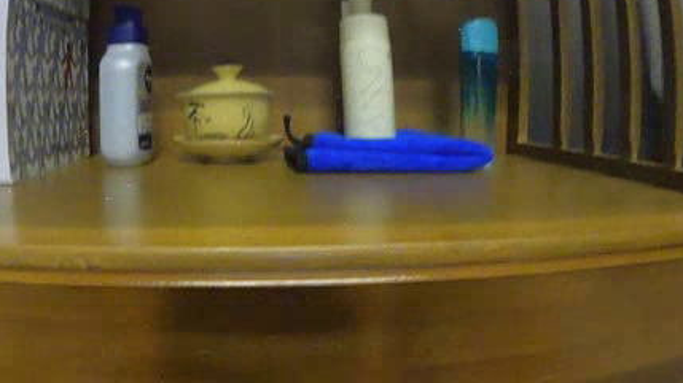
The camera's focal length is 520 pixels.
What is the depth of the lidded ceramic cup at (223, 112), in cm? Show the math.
Real span ~ 7.1 cm
Endpoints: (180, 112), (276, 112)
Span in the image = 276 - 180 = 96 px
Depth = focal length * real span / span in the image = 520 * 7.1 / 96 = 38.5 cm
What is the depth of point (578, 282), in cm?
16.7
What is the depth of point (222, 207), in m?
0.233
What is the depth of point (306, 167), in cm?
33.8
